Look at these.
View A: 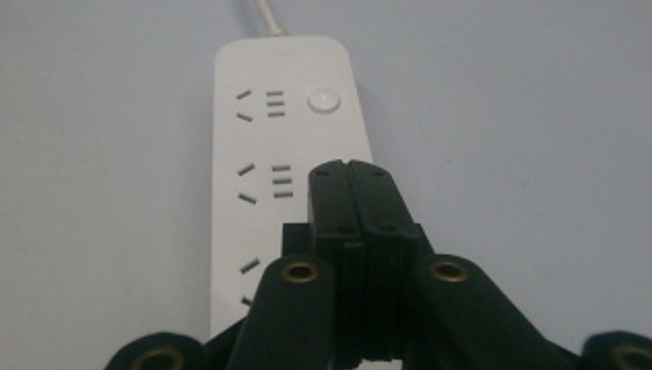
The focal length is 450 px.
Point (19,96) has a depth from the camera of 23.0 centimeters.
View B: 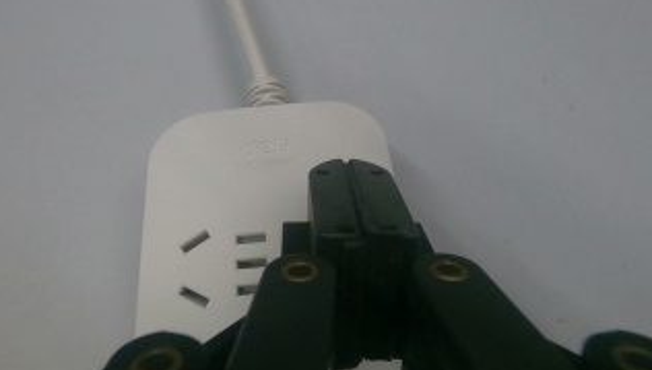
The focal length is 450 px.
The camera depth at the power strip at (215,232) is 11.1 centimeters.
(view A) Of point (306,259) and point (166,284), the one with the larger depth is point (166,284).
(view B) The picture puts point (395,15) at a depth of 18.2 centimeters.
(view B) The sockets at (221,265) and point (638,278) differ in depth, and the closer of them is the sockets at (221,265).
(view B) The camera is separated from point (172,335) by 6.0 centimeters.
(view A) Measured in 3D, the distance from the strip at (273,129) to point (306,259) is 12.4 centimeters.
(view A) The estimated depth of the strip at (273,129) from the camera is 19.1 centimeters.
